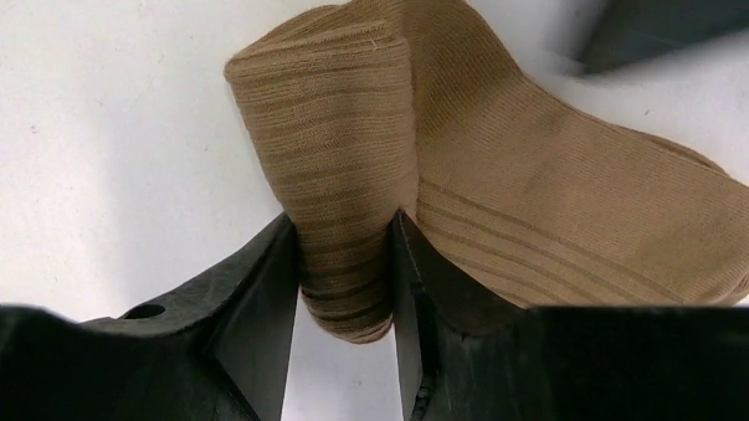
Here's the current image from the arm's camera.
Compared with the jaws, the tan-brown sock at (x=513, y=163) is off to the right.
